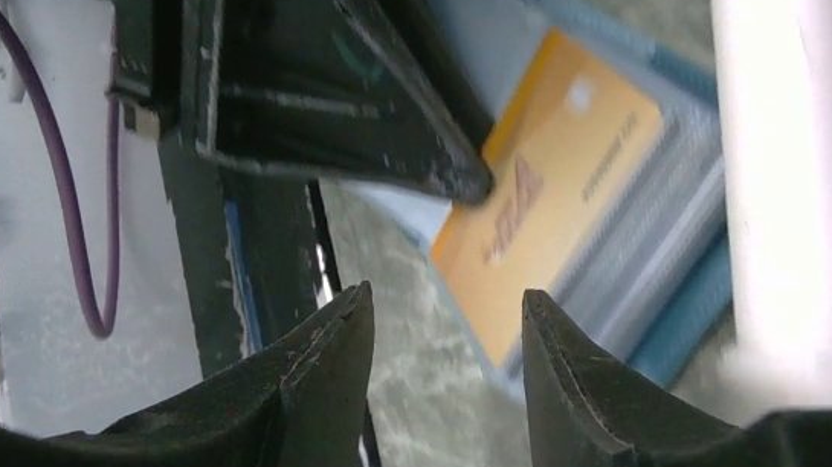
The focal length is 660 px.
### left or right to line up w/ the orange-gold VIP card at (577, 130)?
1) left 2) right
2

### From the fingertips, how far forward (along the gripper axis) is the orange-gold VIP card?
1) 10.3 centimeters 2) 5.2 centimeters
2

